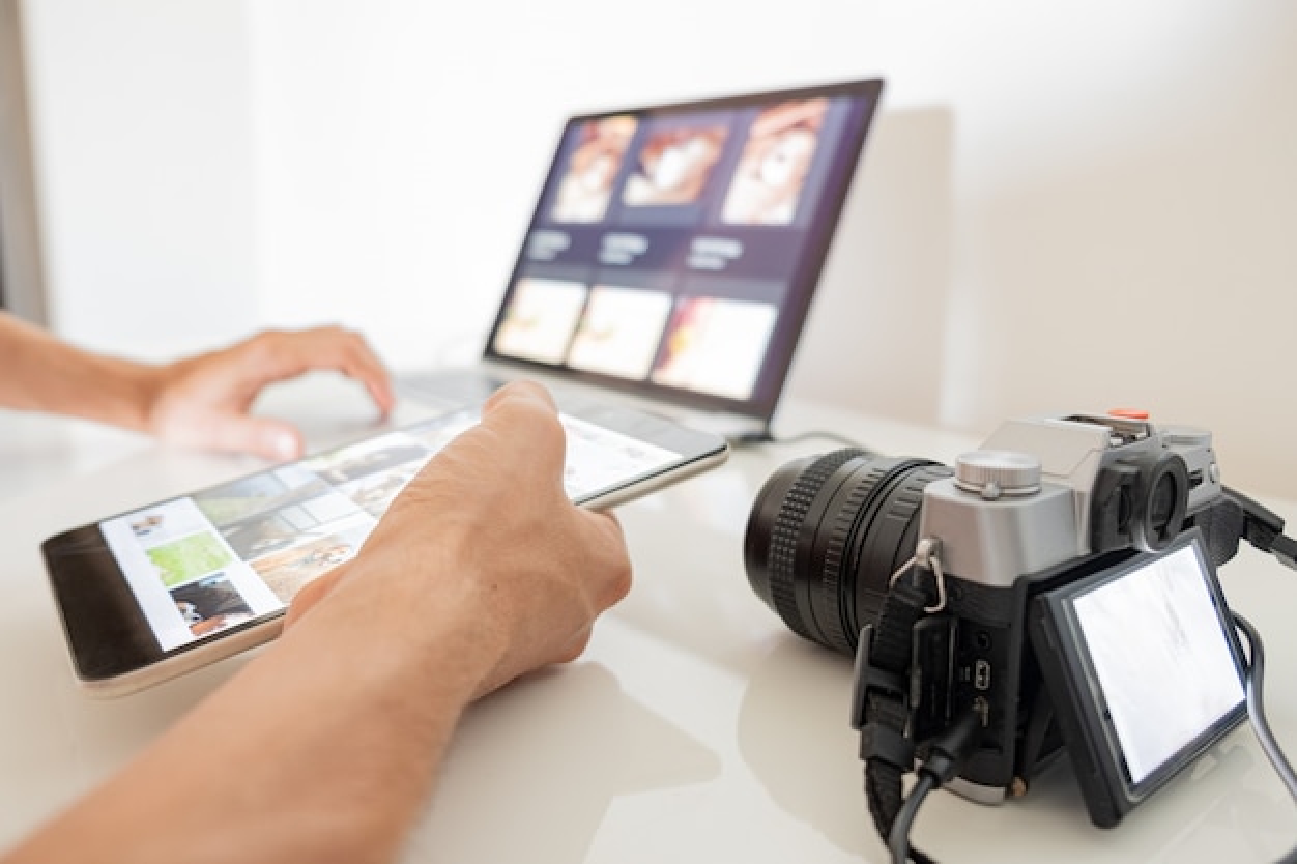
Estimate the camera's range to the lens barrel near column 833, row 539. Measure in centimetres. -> around 42.4 cm
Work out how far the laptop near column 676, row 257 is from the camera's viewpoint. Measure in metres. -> around 0.764 m
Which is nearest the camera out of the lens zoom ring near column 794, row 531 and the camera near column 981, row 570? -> the camera
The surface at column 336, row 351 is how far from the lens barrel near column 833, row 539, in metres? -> around 0.400 m
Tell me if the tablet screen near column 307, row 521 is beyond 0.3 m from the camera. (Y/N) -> Y
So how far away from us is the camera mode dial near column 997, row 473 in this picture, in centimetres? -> around 36.4 cm
